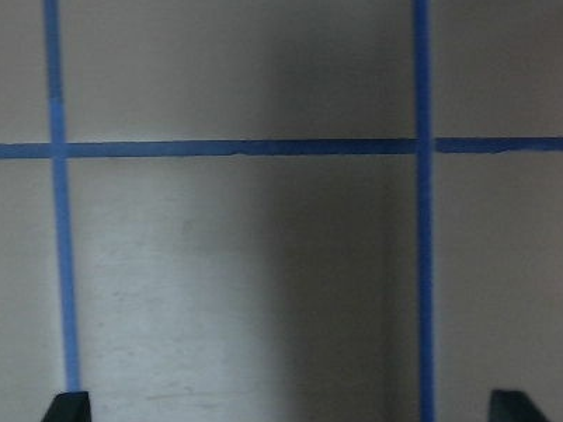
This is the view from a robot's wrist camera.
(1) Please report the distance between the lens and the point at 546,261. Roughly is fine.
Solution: 448 millimeters
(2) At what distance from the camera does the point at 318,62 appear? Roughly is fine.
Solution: 420 millimeters
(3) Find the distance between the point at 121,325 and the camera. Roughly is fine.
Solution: 440 millimeters
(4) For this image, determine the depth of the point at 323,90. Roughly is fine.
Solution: 423 millimeters
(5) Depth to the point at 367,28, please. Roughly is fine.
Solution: 418 millimeters
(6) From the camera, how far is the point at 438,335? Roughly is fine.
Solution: 452 millimeters
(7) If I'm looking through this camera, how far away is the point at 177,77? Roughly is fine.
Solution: 417 millimeters
